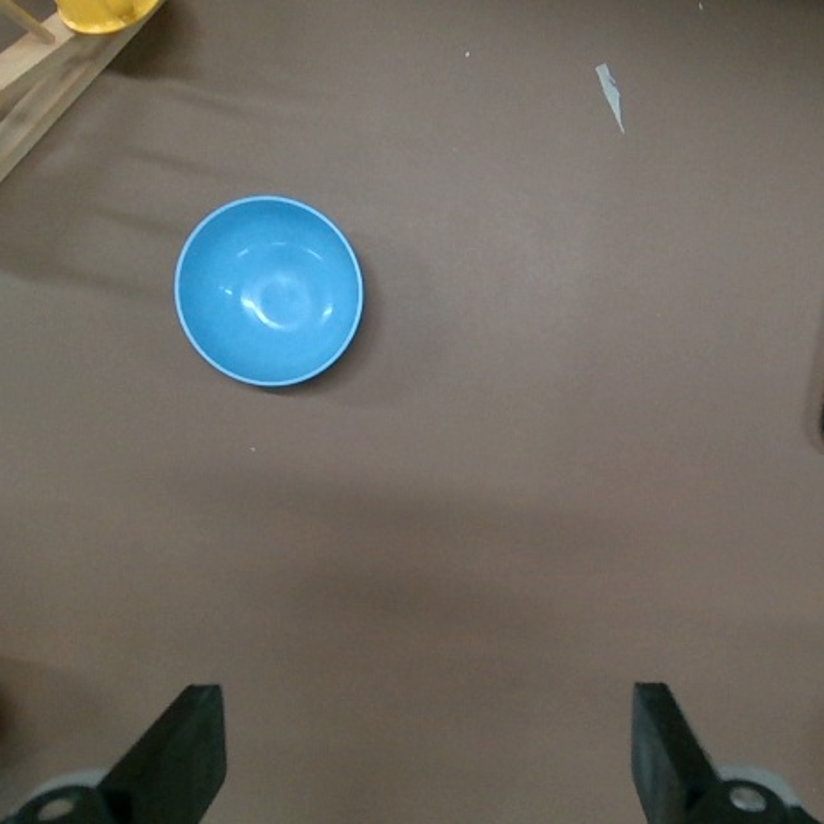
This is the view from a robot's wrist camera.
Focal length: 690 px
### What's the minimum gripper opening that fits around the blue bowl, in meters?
The width of the blue bowl is 0.134 m.

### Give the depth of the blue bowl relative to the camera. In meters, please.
By my estimate, the blue bowl is 0.529 m from the camera.

